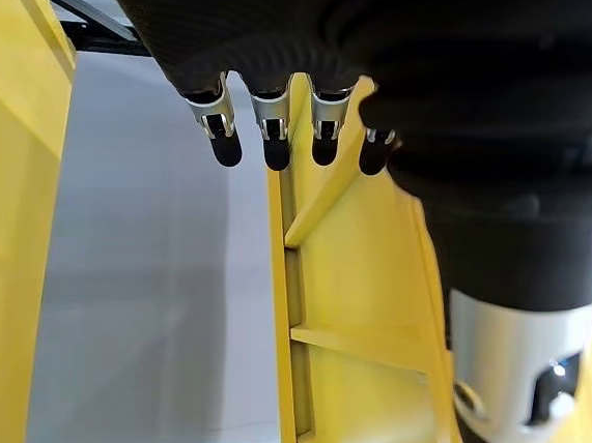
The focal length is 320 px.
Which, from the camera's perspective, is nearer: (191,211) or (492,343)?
(492,343)

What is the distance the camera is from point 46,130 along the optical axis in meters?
0.412

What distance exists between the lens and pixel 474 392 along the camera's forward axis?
71mm

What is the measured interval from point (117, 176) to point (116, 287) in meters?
0.250

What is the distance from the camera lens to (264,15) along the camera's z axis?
0.222 ft

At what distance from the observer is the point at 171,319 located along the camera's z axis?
2.217ft

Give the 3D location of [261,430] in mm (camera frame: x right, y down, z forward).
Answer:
(-72, 438, 658)

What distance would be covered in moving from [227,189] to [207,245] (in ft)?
0.498

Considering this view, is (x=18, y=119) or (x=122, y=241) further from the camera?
(x=122, y=241)

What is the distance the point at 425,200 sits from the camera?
0.066 m

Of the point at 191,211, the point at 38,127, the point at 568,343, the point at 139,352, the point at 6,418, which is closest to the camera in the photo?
the point at 568,343

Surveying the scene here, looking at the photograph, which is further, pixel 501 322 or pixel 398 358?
pixel 398 358

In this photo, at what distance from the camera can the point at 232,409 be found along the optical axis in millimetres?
655

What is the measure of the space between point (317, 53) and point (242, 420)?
2.431 ft

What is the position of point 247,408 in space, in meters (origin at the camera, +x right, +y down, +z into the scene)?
(-0.103, 0.394, 0.663)

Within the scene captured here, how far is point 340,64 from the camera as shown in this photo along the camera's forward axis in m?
0.084

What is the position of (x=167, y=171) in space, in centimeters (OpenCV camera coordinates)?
(-30.5, -11.9, 77.4)

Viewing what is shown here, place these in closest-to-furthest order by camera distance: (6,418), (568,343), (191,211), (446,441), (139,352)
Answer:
(568,343) < (446,441) < (6,418) < (139,352) < (191,211)

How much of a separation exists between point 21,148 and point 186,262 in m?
0.405

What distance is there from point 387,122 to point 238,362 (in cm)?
71.5

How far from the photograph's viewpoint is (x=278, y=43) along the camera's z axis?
0.246 ft

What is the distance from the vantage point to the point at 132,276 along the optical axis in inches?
26.76

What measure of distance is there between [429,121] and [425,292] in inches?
5.03
